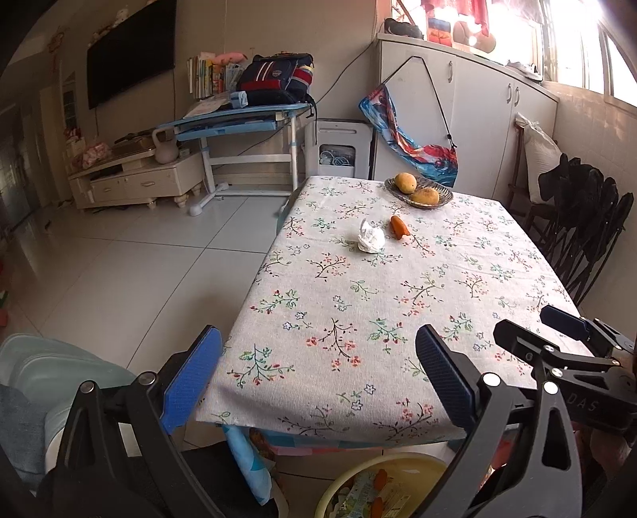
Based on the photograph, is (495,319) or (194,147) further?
(194,147)

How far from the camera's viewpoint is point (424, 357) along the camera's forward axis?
9.7 centimetres

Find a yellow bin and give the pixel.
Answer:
(418, 470)

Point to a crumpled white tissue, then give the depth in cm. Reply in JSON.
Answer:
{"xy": [371, 238], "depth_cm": 33.0}

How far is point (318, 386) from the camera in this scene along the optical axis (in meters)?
0.18

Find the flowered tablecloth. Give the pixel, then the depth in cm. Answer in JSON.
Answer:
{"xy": [358, 311], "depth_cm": 25.0}

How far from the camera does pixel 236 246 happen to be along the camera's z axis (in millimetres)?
1079

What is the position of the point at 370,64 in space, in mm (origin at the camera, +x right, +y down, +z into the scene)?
(306, -1108, 1055)

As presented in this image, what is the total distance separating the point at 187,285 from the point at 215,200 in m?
0.78

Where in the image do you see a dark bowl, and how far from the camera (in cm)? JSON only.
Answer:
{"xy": [442, 193], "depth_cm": 47.8}

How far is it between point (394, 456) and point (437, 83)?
1412mm

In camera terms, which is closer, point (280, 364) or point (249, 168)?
point (280, 364)

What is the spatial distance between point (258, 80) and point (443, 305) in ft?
3.63

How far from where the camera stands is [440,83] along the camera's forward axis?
88.5 cm

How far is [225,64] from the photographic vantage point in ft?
3.45

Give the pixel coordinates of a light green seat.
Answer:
[52,371]

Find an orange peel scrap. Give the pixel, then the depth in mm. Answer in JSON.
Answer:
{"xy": [399, 226], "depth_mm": 359}

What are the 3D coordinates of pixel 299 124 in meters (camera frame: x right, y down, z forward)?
(-0.097, -0.735, 1.203)

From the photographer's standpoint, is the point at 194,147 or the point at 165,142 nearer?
the point at 165,142

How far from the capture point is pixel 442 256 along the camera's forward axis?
32.6 cm

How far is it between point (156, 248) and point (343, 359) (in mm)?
1219

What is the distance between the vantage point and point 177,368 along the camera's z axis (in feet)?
0.23

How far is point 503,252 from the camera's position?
334 mm
